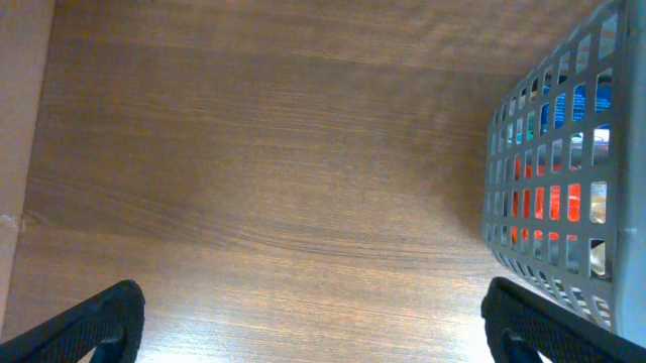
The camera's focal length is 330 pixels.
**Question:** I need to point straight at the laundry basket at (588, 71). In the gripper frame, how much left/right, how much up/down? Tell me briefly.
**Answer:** You'd move 0.166 meters right and 0.045 meters up.

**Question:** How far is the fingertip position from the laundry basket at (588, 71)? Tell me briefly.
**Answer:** Looks like 0.223 meters.

